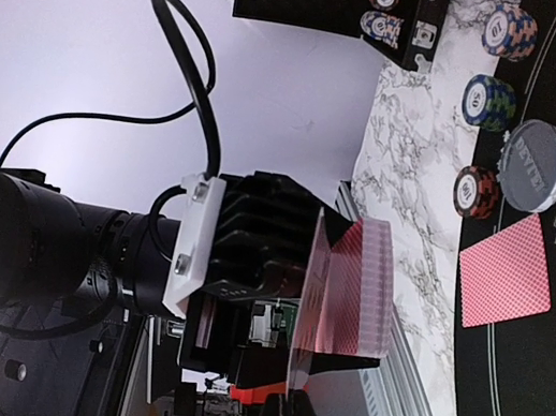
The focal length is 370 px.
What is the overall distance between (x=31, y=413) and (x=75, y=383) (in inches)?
39.36

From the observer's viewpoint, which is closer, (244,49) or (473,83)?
(473,83)

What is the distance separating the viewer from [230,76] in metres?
0.60

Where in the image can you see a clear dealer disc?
(533, 168)

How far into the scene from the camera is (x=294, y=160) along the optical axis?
691 millimetres

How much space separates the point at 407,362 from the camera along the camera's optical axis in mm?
343

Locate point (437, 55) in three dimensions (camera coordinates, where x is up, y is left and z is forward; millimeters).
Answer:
(167, -172, 354)

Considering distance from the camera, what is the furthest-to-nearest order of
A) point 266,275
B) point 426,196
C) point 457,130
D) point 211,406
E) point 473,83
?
point 211,406, point 426,196, point 457,130, point 473,83, point 266,275

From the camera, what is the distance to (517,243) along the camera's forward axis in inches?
8.33

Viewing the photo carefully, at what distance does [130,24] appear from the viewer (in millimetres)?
544

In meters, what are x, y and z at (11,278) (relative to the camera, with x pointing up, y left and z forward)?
(-0.025, 0.100, 0.112)

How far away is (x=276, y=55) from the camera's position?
0.58m

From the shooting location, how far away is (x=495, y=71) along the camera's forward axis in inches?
9.72

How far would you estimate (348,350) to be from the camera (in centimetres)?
15.6

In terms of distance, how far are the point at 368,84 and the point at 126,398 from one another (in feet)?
18.39

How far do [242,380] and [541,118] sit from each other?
9.37 inches

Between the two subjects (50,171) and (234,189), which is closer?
(234,189)

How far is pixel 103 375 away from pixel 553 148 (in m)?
5.57
